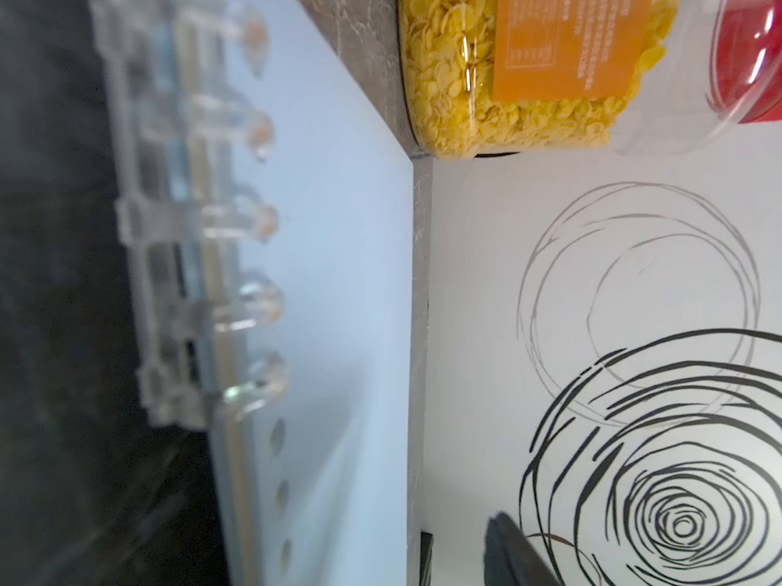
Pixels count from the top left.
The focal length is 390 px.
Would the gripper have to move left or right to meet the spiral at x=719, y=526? right
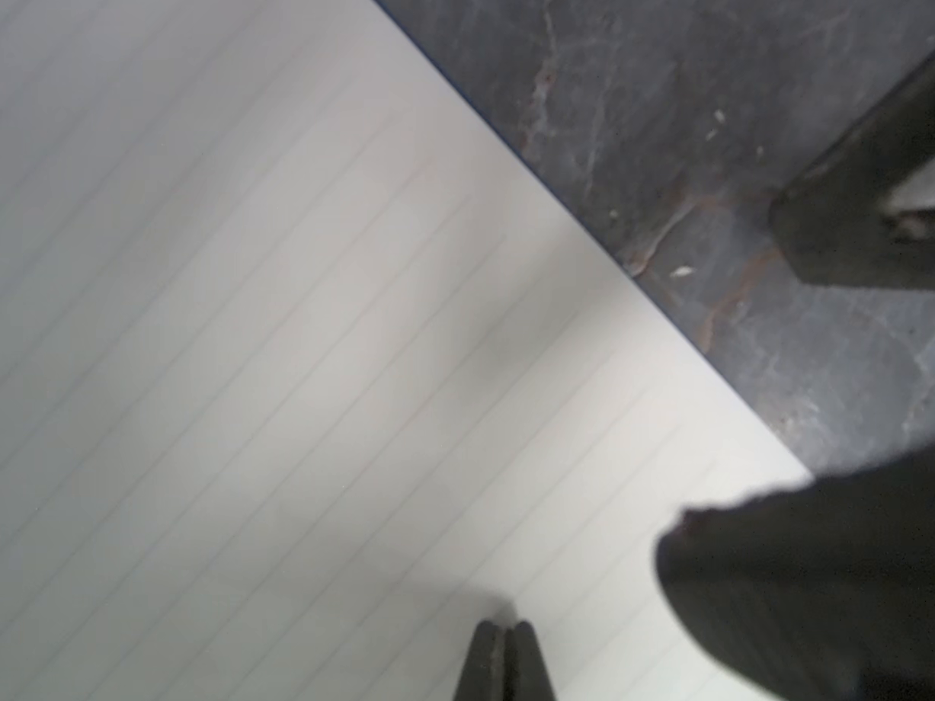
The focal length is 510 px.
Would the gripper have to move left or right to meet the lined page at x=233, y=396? left
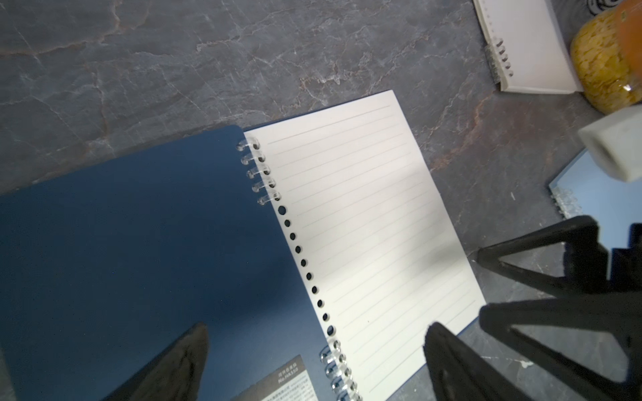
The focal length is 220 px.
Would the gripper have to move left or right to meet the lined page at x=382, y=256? right
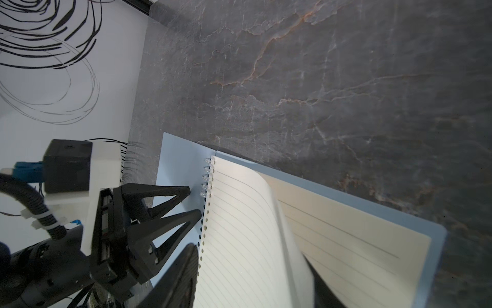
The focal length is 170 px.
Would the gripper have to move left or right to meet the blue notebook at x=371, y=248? right
